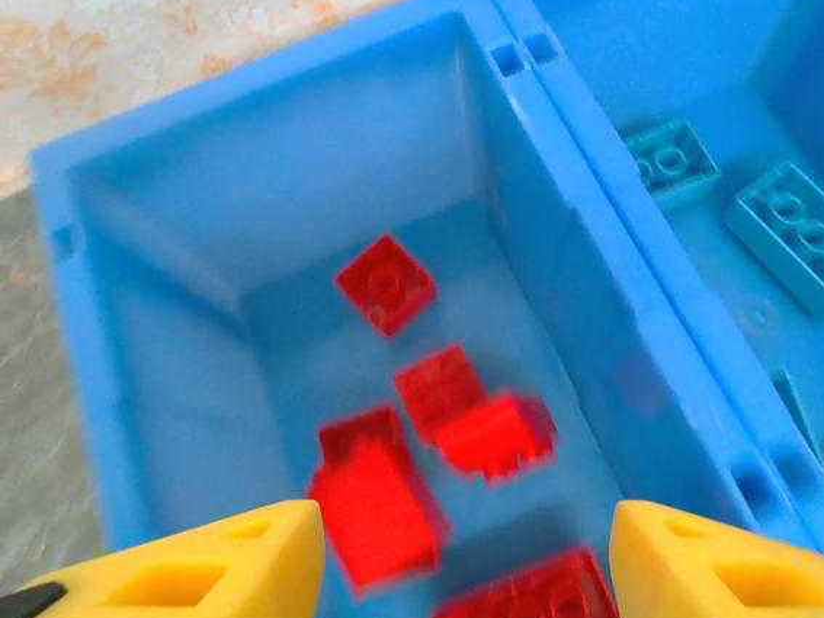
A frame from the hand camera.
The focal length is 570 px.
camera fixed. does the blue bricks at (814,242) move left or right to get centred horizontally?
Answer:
Left.
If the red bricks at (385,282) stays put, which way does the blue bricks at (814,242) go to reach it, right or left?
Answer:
Left.
